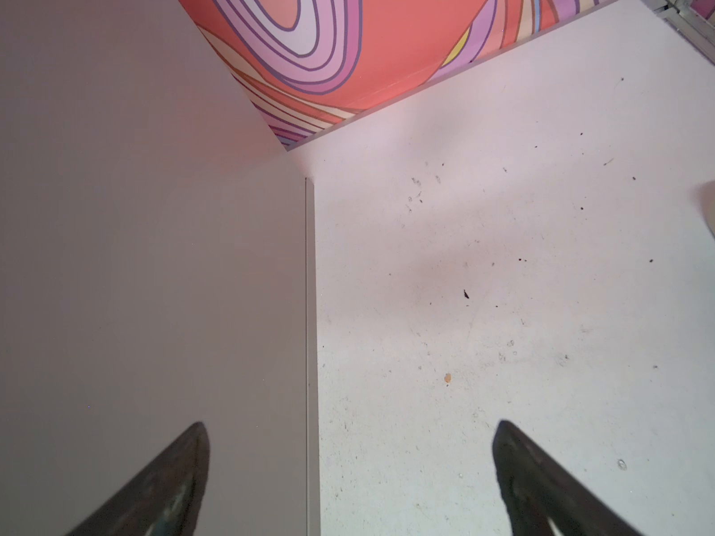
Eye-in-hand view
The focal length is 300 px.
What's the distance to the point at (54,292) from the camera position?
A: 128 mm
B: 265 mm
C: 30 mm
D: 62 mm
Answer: A: 128 mm
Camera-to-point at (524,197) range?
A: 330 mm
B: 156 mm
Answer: A: 330 mm
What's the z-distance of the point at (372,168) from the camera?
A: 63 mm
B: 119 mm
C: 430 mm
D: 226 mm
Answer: C: 430 mm
